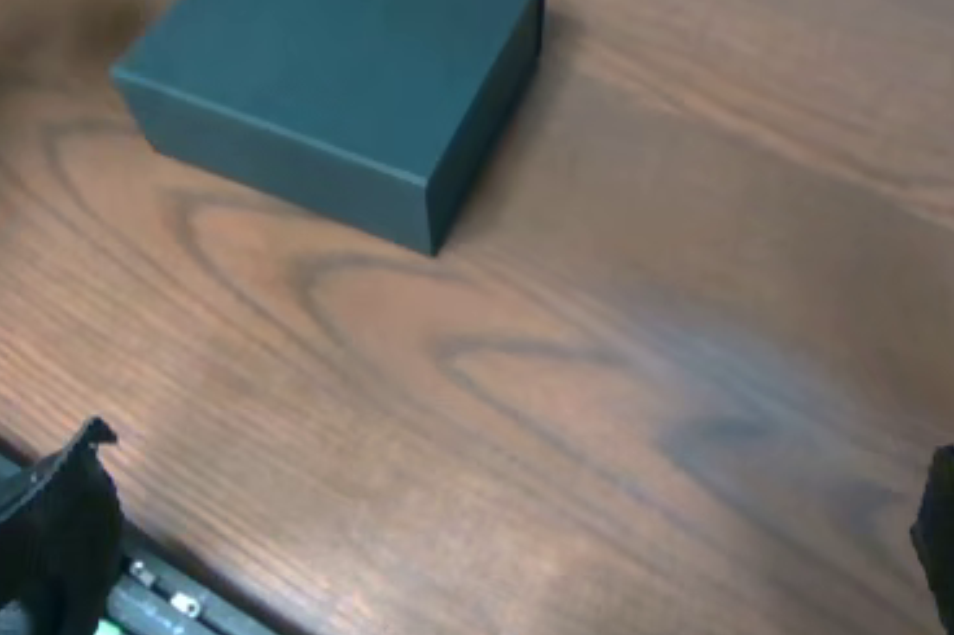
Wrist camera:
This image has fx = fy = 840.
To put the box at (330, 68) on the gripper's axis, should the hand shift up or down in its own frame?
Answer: Move the gripper down.
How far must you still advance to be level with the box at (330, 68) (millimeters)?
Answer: 399 millimeters forward.
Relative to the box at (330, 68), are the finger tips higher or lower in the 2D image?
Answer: The finger tips are lower in the 2D image.
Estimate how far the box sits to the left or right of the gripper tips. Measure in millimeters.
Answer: Estimate: 106 millimeters left.
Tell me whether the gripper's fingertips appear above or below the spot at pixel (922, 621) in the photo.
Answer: In the photo, the gripper's fingertips are above the spot at pixel (922, 621).
